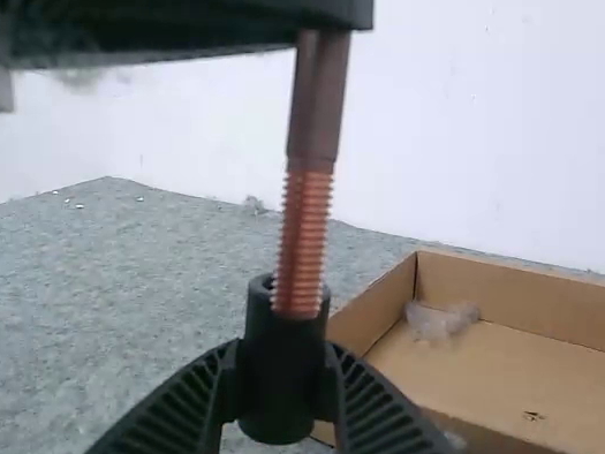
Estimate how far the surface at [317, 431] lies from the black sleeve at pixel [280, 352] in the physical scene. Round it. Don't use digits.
Fourteen centimetres.
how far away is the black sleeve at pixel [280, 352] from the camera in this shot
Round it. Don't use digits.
Eleven centimetres.
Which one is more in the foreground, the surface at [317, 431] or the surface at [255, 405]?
The surface at [255, 405].
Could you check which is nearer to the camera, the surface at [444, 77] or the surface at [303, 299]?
The surface at [303, 299].
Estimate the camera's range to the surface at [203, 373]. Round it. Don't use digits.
Eleven centimetres.
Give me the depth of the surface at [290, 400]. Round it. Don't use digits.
Eleven centimetres.
